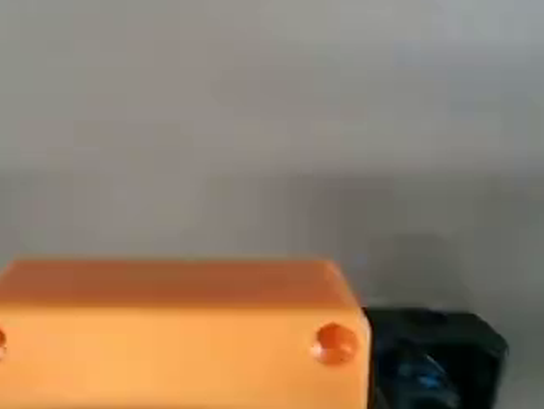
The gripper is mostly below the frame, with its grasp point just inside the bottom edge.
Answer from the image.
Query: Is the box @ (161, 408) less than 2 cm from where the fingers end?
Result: No
